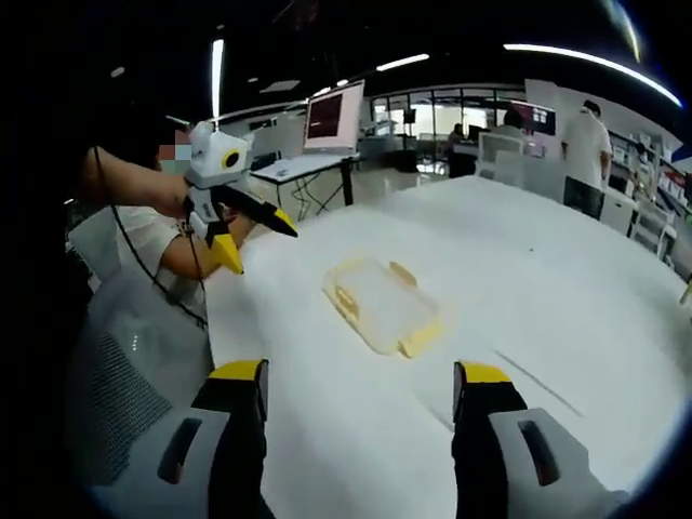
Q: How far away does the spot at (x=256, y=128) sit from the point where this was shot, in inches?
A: 167.0 inches.
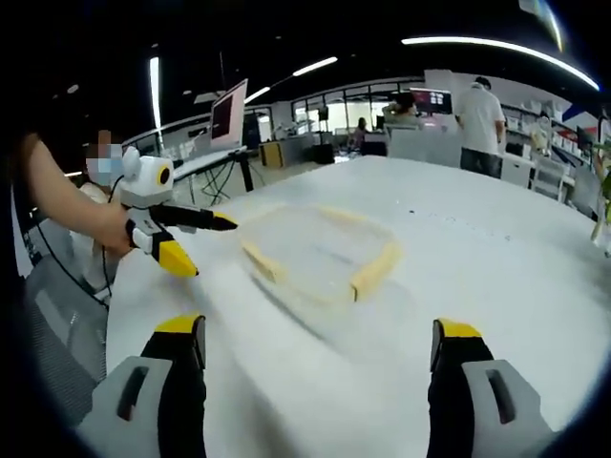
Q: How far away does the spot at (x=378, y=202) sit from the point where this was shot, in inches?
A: 17.3 inches.
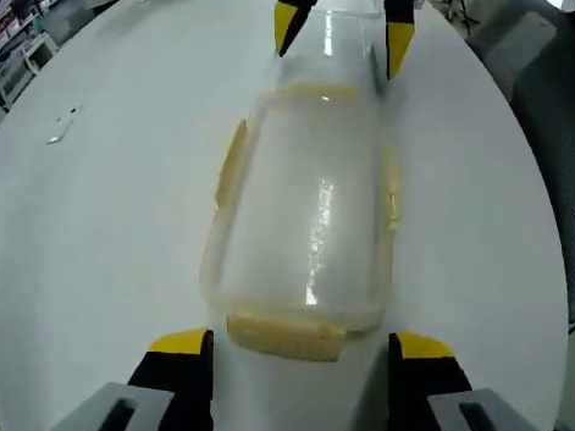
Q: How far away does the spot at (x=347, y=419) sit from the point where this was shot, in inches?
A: 4.4 inches.
